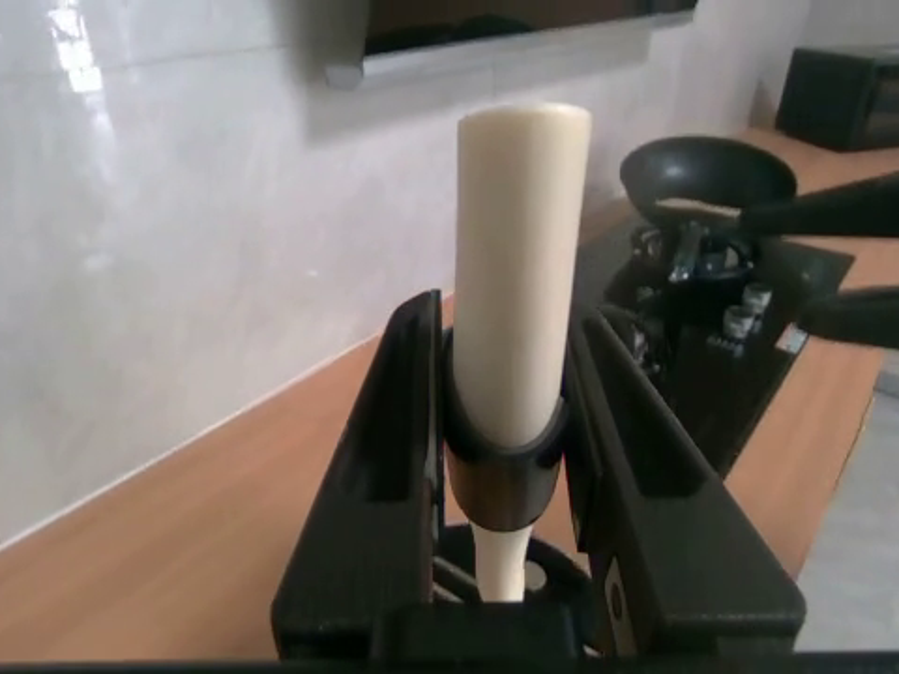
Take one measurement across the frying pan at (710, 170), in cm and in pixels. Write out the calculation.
Physical span ≈ 25.6 cm
Endpoints: (620, 174), (789, 168)
Span in pixels = √((789 - 620)² + (174 - 168)²) = 169 px
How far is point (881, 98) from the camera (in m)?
1.379
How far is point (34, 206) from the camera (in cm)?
49.5
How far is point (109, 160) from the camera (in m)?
0.526
